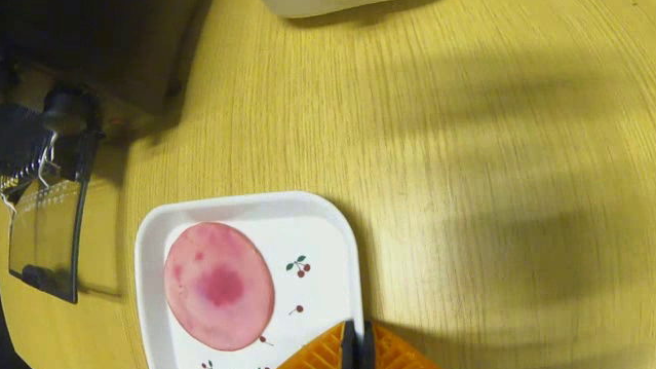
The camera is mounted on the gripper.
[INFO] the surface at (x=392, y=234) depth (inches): 5.8
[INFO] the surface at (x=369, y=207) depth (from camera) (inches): 6.1
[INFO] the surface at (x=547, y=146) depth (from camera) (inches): 5.0
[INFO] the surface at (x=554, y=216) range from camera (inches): 4.7
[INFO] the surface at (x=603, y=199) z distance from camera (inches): 4.3
